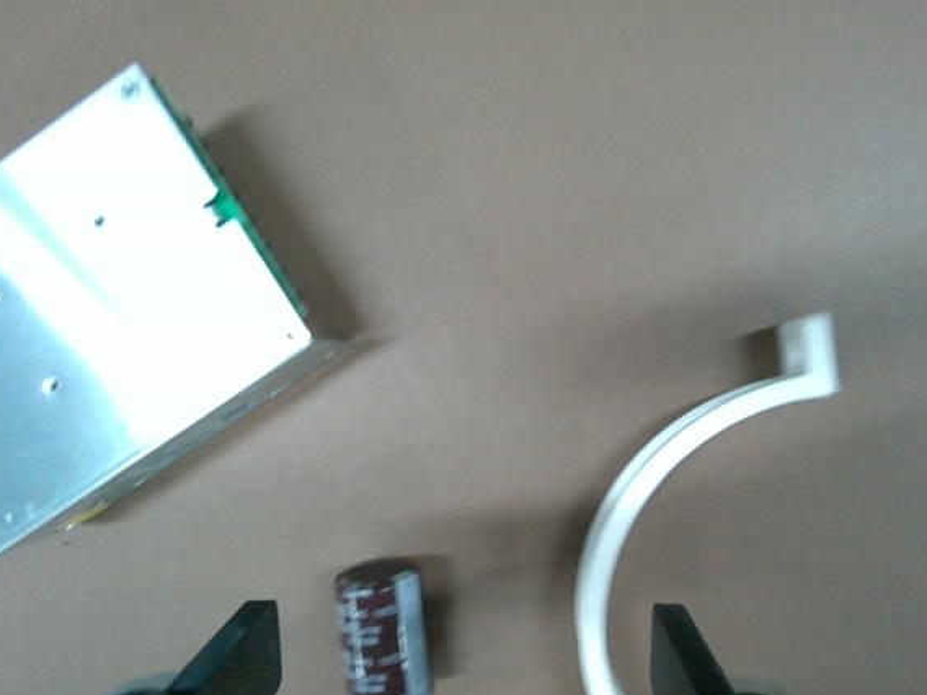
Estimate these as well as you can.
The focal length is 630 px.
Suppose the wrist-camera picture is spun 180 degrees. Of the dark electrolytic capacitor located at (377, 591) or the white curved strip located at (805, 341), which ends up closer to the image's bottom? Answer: The white curved strip.
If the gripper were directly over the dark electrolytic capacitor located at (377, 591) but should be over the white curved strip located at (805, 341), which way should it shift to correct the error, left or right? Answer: Right.
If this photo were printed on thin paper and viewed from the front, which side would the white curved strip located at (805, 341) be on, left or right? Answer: Right.
